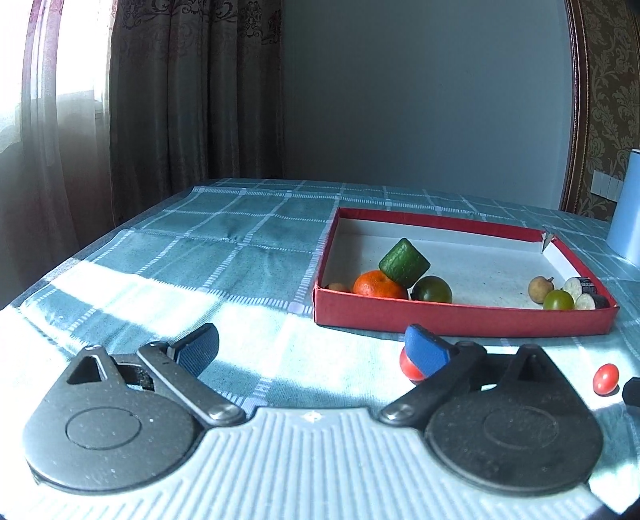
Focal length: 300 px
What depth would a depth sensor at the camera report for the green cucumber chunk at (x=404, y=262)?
approximately 0.218 m
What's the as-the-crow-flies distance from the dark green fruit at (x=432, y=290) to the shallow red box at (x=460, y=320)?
approximately 0.034 m
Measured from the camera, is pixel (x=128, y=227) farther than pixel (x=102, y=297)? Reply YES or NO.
YES
